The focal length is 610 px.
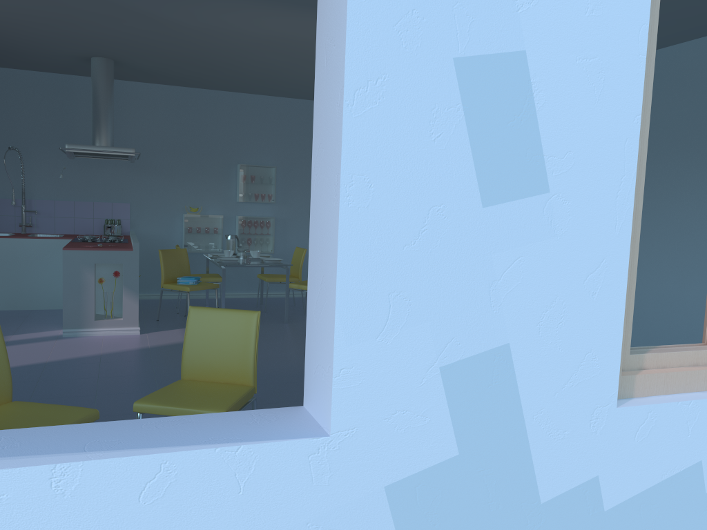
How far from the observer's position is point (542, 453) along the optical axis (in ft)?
4.82

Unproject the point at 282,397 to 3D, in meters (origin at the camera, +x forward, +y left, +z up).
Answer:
(3.78, 0.44, -0.82)

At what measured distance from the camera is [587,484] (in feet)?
5.02

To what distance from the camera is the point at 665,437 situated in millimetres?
1608

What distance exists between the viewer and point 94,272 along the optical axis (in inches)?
208

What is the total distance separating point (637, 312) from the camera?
464cm

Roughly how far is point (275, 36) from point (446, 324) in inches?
160

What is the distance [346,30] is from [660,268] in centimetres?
398

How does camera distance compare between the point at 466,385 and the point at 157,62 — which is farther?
the point at 157,62

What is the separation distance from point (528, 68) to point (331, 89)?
0.44m

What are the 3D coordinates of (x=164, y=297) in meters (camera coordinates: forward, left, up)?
(7.30, 2.25, -0.39)

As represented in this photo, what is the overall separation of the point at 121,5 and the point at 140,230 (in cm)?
335

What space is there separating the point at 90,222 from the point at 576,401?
6528 mm

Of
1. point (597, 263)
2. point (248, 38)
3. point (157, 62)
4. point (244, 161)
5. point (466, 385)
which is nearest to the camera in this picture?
point (466, 385)

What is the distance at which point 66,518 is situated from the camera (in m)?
1.10

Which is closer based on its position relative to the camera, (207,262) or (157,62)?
(157,62)

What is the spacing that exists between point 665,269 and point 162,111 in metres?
5.51

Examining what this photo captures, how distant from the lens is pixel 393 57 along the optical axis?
123cm

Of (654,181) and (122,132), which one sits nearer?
(654,181)

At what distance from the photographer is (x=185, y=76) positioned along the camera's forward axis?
6.57m

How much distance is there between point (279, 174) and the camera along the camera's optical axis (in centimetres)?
765

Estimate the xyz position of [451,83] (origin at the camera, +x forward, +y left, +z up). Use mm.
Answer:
(1281, -204, 379)

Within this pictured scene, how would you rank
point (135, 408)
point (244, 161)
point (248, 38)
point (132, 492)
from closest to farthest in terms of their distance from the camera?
point (132, 492) < point (135, 408) < point (248, 38) < point (244, 161)
